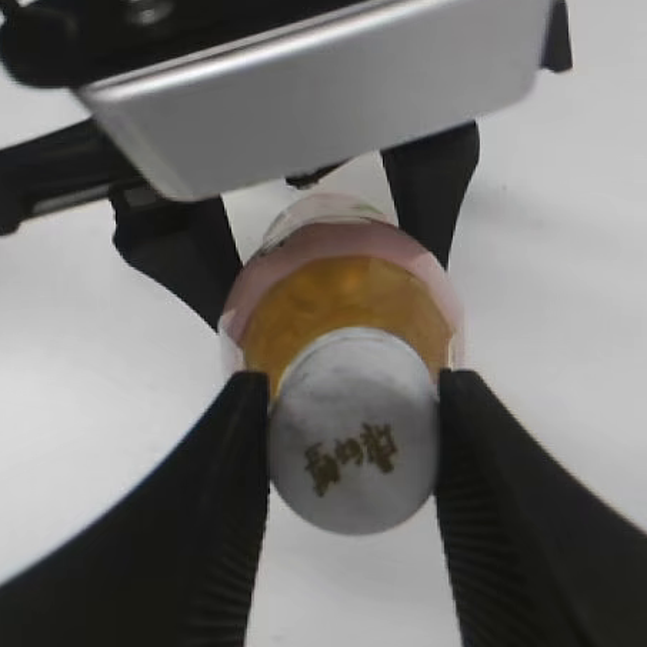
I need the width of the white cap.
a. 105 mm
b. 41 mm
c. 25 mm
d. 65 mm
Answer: c
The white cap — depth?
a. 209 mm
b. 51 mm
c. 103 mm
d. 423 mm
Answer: c
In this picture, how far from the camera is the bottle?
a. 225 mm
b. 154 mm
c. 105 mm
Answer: c
